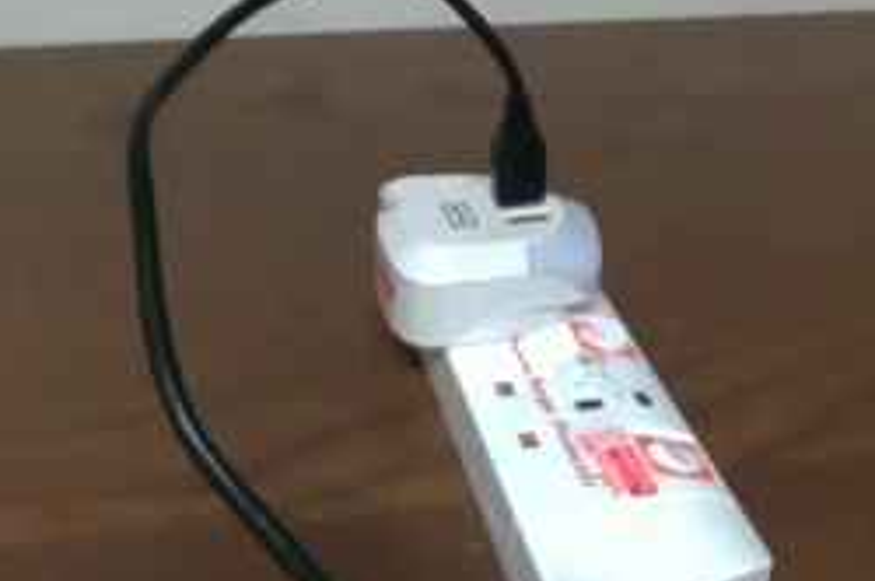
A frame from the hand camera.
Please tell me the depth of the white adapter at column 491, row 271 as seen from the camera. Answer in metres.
0.348 metres
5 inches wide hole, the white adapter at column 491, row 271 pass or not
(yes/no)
yes
